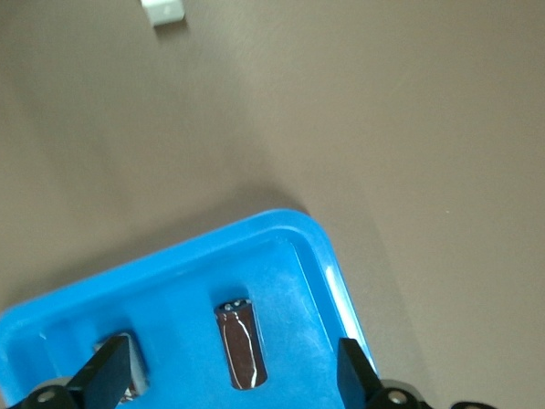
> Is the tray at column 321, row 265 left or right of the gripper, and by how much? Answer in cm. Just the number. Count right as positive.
5.6
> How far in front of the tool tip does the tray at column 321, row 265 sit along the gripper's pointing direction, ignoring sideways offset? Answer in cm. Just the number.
8.4
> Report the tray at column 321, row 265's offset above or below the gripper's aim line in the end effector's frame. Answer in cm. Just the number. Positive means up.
2.6
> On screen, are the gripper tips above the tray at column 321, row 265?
no
